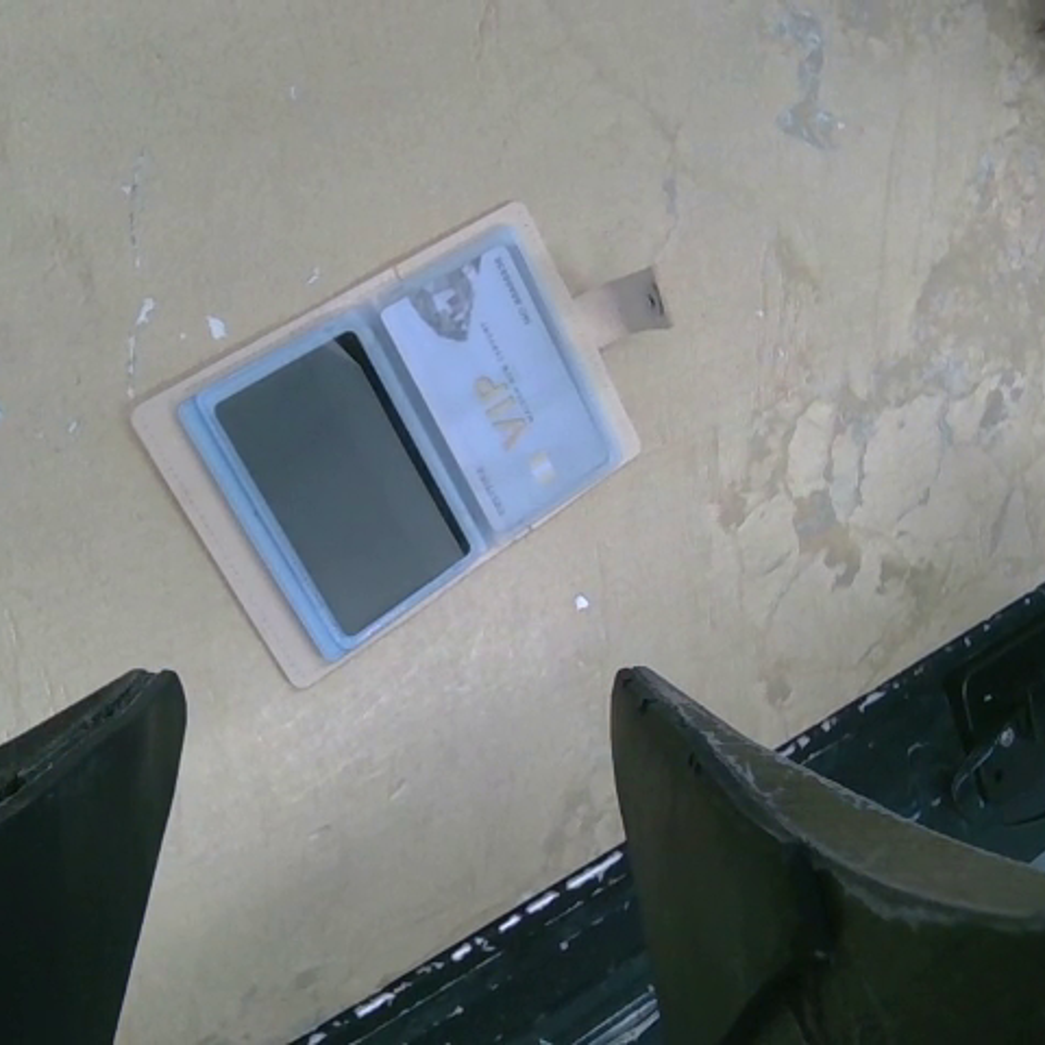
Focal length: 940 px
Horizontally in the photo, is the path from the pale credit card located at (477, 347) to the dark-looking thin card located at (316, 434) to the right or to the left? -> left
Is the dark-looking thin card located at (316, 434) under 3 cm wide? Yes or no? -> No.
